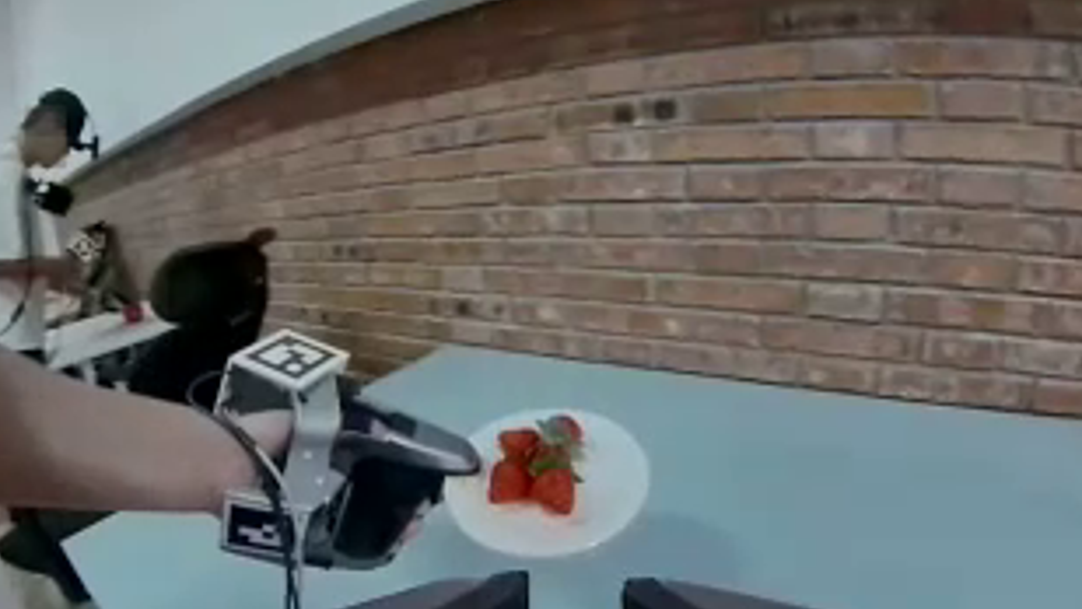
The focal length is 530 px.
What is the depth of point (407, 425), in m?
0.38
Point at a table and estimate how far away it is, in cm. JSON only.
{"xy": [926, 544], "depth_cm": 45.3}
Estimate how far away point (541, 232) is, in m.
0.95
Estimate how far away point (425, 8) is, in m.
0.82
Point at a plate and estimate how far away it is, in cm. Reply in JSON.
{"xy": [618, 467], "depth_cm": 40.5}
